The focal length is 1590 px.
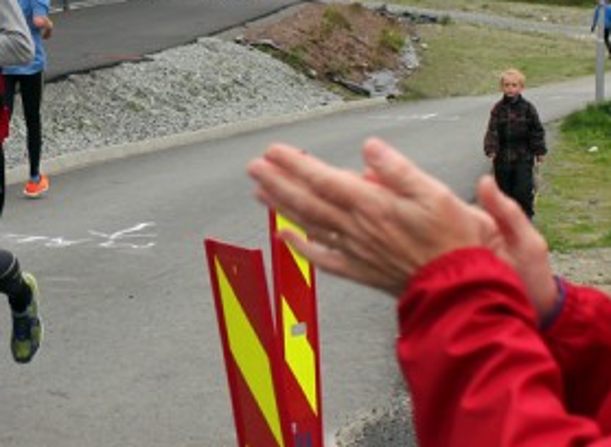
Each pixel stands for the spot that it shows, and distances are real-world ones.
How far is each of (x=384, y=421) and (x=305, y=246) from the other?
17.6 ft

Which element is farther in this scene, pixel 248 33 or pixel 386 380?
pixel 248 33

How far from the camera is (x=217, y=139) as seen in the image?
22.4 m

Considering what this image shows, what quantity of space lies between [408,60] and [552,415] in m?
39.3

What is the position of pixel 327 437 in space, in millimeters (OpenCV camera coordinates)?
(95, 924, 6950)

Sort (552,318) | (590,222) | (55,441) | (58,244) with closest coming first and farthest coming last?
1. (552,318)
2. (55,441)
3. (58,244)
4. (590,222)

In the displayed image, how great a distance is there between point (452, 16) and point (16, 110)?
37.2 meters

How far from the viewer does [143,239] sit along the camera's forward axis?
12.6 metres

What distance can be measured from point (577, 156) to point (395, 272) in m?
20.6

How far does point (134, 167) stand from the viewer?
18040mm

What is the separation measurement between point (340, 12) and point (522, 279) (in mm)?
41007

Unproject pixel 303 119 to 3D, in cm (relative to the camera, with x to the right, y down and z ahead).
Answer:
(-4, -179, 2722)

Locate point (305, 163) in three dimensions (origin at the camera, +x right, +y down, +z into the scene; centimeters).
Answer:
(0, -7, 184)

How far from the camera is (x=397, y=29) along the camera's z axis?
45576 mm

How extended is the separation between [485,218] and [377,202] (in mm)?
130

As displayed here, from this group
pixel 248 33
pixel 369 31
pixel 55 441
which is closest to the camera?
pixel 55 441

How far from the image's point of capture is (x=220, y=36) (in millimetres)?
34737

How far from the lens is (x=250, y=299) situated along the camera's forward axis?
13.1 feet

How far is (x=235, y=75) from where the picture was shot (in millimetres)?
29380

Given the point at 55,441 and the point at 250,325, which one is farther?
the point at 55,441

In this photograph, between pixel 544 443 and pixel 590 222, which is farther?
pixel 590 222

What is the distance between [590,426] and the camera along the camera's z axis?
166 cm

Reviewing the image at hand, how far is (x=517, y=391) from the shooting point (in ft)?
5.38
